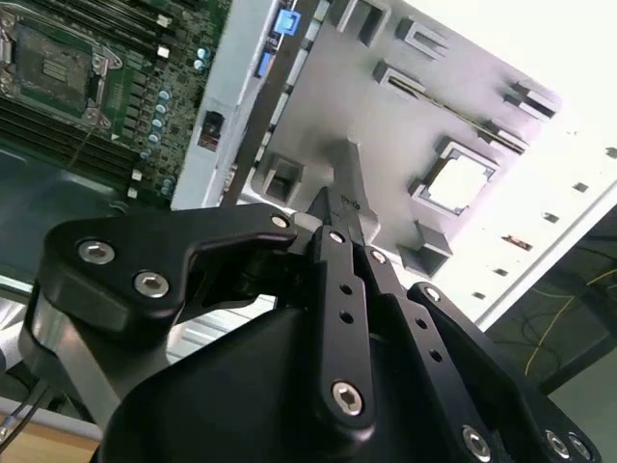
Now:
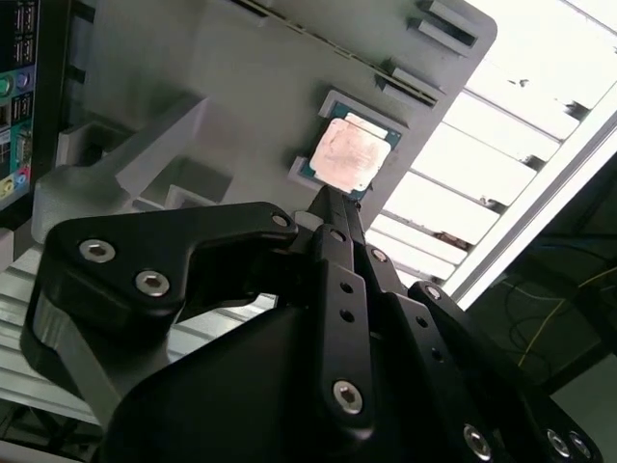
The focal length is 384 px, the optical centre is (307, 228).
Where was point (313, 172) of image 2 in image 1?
[429, 194]
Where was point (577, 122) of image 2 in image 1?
[613, 160]
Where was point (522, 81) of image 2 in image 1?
[575, 132]
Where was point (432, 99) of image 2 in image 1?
[521, 149]
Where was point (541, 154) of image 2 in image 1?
[585, 181]
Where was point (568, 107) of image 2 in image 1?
[606, 149]
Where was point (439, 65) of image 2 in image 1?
[525, 125]
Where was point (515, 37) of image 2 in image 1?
[573, 105]
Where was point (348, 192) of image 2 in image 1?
[451, 209]
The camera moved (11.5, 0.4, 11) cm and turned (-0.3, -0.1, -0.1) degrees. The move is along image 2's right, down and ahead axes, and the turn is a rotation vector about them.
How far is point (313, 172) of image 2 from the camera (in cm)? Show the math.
Same point in image 1: (429, 194)
Lens distortion: small
With the camera's turn undone = (429, 194) rotated by (0.3, 0.1, 0.1) degrees = (430, 192)
Parallax in x = 430 − 313 = 117 px
Pixels from centre = 430 − 307 = 123 px
Depth = (focal length × move right − pixels from centre × move ahead) / parallax = (384 × 11.5 − 123 × 11) / 117 = (4416 − 1353) / 117 = 3063 / 117 = 26.2 cm
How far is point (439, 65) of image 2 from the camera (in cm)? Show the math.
Same point in image 1: (525, 125)
Lens distortion: small
With the camera's turn undone = (525, 125) rotated by (0.3, 0.1, 0.1) degrees = (526, 123)
Parallax in x = 526 − 439 = 87 px
Pixels from centre = 526 − 307 = 219 px
Depth = (focal length × move right − pixels from centre × move ahead) / parallax = (384 × 11.5 − 219 × 11) / 87 = (4416 − 2409) / 87 = 2007 / 87 = 23.1 cm
